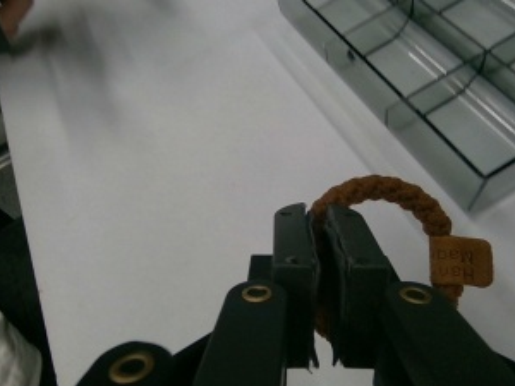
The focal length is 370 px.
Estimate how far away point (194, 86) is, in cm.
26.3
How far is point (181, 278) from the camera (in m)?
0.203
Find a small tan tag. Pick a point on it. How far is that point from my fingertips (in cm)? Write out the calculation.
Where the fingertips would meet: pixel (305, 227), depth ≈ 11.2 cm
Small tan tag: pixel (462, 261), depth ≈ 8.6 cm
Ahead = object depth - fingertip depth = 8.6 - 11.2 = -2.6 cm
Right of the fingertips ≈ 3.5 cm
Down from the fingertips ≈ 0.6 cm
Distance = sqrt(ahead^2 + right^2 + down^2) = sqrt((-2.6)^2 + 3.5^2 + 0.6^2) = 4.4 cm
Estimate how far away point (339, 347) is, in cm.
7.5
